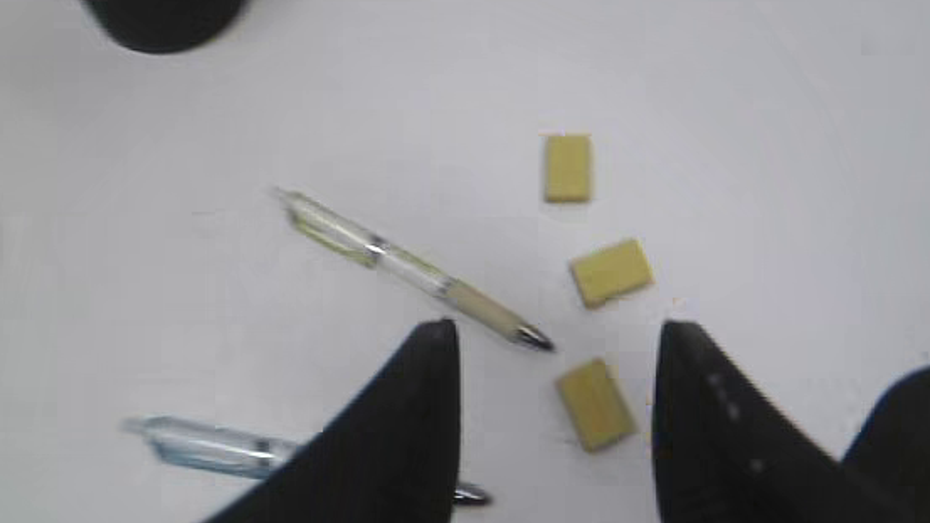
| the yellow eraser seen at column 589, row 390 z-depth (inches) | 13.9 |
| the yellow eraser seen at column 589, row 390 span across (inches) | 0.9 |
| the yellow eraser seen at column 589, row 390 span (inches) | 1.3 |
